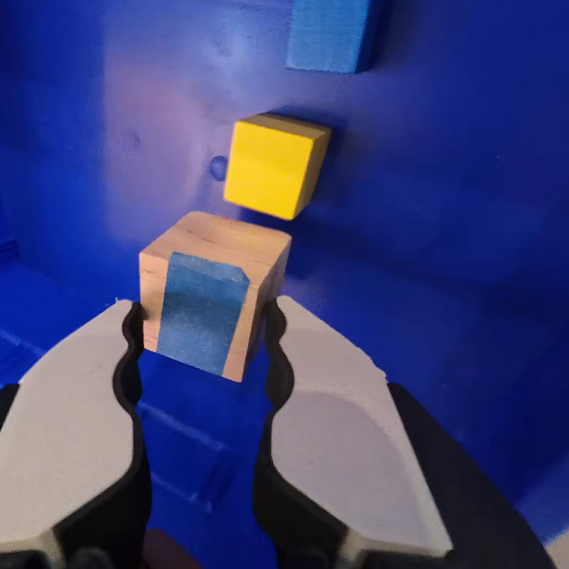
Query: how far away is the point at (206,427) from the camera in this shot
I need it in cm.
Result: Roughly 17.4 cm.
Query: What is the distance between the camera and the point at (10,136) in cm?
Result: Roughly 19.8 cm.
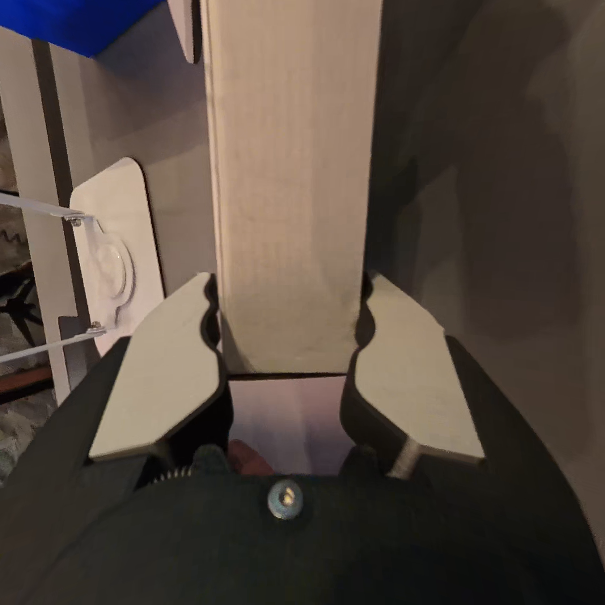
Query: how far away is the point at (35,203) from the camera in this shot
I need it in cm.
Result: Roughly 27.9 cm.
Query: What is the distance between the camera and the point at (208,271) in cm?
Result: Roughly 26.9 cm.
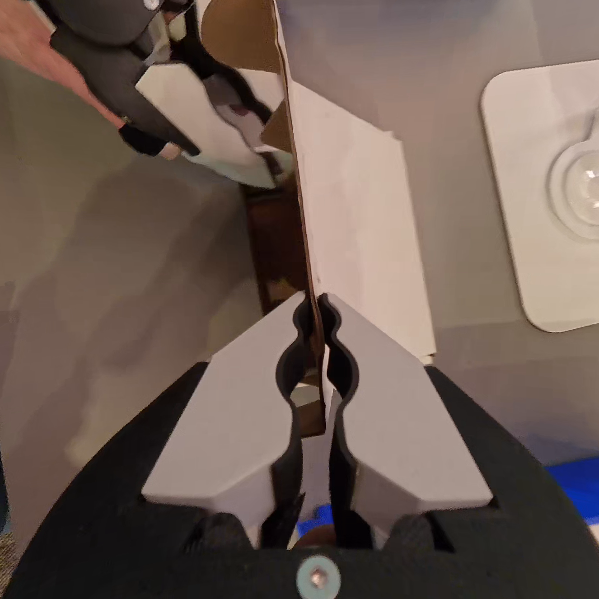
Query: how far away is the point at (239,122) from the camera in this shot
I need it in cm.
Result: Roughly 30.3 cm.
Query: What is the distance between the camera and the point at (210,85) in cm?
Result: Roughly 25.5 cm.
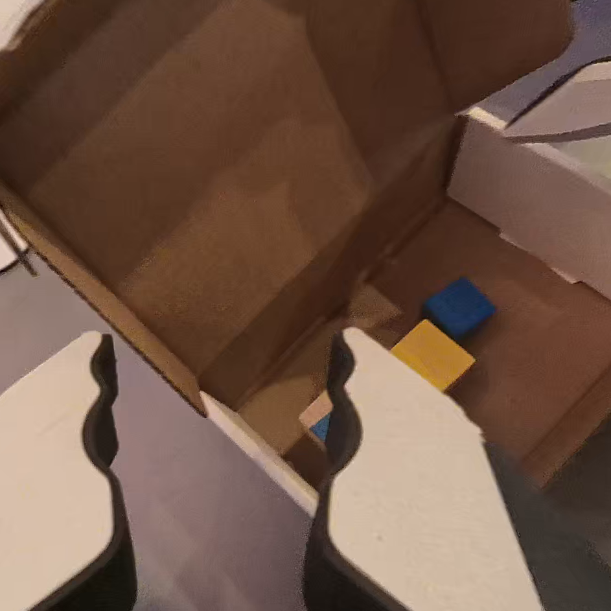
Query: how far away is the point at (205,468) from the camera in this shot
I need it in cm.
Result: Roughly 22.7 cm.
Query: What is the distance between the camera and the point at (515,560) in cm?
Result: Roughly 7.1 cm.
